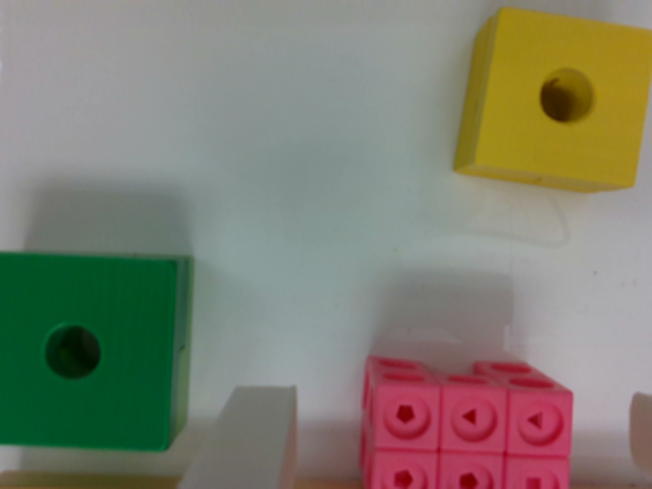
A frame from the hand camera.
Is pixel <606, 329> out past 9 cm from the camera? yes
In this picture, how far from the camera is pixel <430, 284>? approx. 21.9 cm
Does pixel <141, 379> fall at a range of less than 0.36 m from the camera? yes
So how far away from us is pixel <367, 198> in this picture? approx. 21.9 cm
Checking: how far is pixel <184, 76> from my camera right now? approx. 21.7 cm
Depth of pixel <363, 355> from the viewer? approx. 21.9 cm
